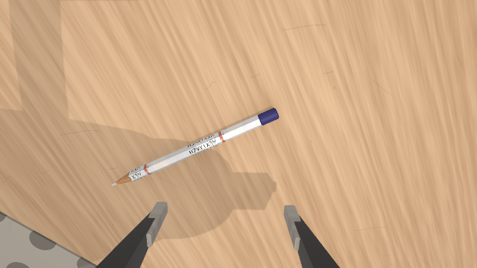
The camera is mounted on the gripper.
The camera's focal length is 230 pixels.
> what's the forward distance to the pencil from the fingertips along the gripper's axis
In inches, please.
1.0
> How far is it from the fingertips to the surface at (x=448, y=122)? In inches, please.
7.6
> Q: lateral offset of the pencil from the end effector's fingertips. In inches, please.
left 0.8
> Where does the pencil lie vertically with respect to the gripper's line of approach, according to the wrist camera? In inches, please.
up 1.5
